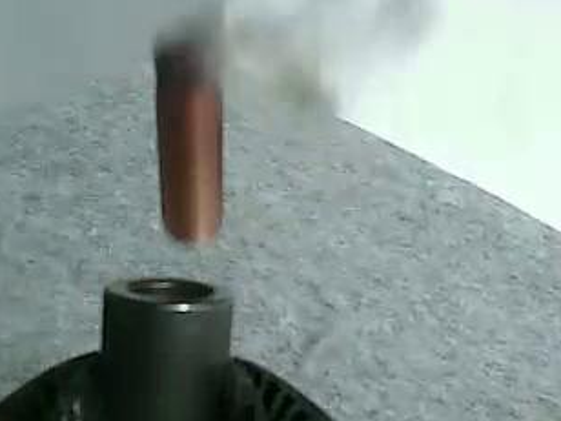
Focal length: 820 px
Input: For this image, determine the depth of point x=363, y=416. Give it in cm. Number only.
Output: 29.3
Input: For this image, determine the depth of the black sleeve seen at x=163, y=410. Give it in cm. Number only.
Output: 11.1
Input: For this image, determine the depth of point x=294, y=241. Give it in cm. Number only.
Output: 36.7
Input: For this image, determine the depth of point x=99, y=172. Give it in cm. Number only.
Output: 36.0
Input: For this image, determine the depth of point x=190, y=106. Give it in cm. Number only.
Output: 11.8
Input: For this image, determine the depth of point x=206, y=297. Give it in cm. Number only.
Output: 11.7
